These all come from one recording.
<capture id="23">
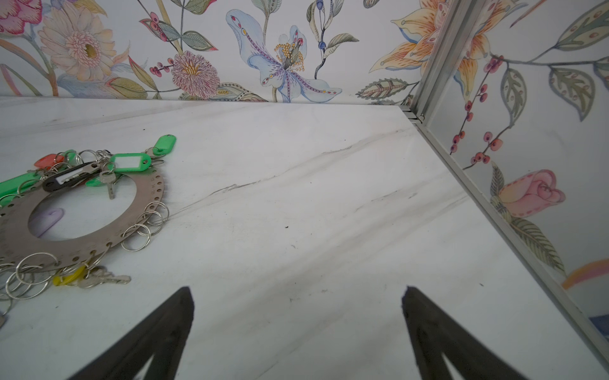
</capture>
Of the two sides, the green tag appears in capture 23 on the left.
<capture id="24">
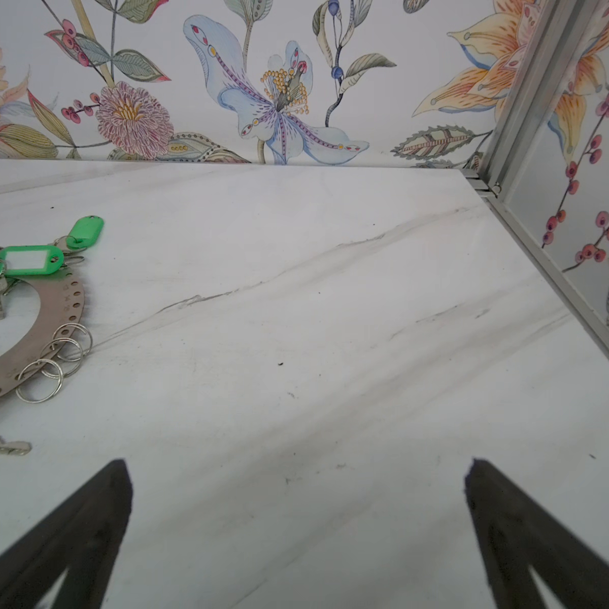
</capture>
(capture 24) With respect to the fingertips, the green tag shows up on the left side of the frame.
